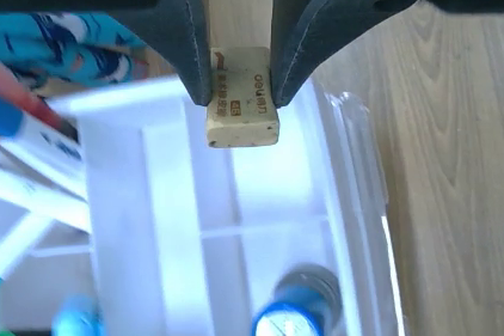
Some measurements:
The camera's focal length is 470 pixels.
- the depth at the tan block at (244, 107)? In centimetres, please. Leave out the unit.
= 14.0
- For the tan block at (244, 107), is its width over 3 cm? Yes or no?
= no
